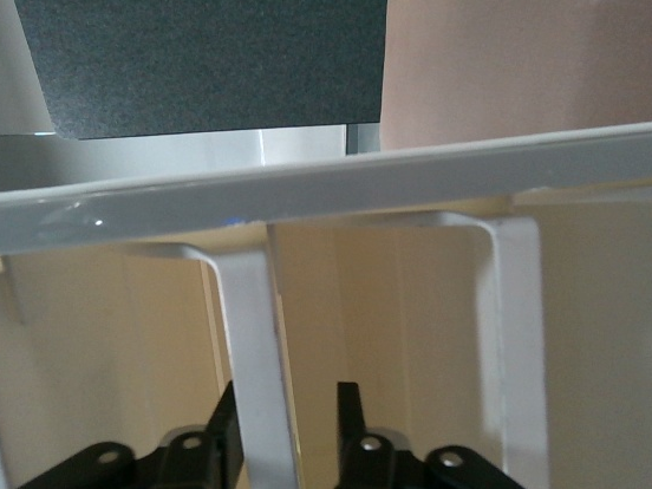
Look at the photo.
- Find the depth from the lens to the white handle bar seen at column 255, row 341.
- 106 mm
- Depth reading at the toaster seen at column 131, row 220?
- I'd need a view that shows the toaster, and this one doesn't.
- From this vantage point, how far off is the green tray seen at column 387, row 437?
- There isn't a green tray in this view.
